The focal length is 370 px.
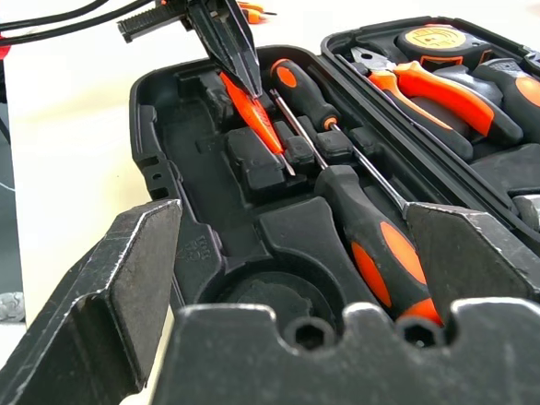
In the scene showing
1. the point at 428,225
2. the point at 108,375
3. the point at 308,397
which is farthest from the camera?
the point at 428,225

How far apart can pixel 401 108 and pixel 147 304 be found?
0.680ft

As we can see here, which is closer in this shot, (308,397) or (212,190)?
(308,397)

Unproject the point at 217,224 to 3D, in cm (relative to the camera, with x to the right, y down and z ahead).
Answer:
(-2.8, 1.1, 19.3)

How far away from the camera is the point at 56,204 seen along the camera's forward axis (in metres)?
0.214

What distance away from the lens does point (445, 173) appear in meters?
0.188

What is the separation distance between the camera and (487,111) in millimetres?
218

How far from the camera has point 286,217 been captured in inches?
7.04

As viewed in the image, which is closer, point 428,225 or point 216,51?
point 428,225

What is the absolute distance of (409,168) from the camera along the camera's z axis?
0.198 m

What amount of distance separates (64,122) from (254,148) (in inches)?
6.37

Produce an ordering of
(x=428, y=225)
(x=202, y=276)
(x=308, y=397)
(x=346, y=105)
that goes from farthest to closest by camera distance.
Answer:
1. (x=346, y=105)
2. (x=202, y=276)
3. (x=428, y=225)
4. (x=308, y=397)

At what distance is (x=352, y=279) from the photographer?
0.502 ft

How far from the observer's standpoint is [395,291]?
14.8 centimetres

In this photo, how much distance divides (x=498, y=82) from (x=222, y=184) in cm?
19.7

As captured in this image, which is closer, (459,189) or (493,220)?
(493,220)

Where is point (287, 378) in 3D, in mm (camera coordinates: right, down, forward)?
(2, 22, 46)

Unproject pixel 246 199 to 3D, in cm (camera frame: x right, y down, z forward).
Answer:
(-1.3, -0.2, 20.7)

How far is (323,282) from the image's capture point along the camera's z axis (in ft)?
0.514

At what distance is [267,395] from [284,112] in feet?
0.714

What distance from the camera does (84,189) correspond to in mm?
221

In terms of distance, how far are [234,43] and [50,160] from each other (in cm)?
14.6

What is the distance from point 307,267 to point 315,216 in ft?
0.090
